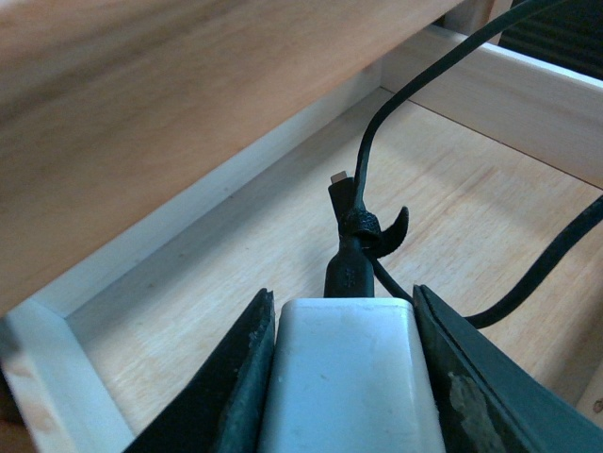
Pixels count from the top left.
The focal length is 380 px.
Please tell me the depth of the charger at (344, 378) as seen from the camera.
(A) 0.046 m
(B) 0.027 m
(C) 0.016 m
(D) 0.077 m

D

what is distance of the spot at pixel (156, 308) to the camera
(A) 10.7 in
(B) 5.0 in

A

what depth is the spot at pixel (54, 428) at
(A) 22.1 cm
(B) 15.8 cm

B

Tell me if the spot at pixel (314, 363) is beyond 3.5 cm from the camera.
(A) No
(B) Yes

B

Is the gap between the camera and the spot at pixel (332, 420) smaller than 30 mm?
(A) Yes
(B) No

B

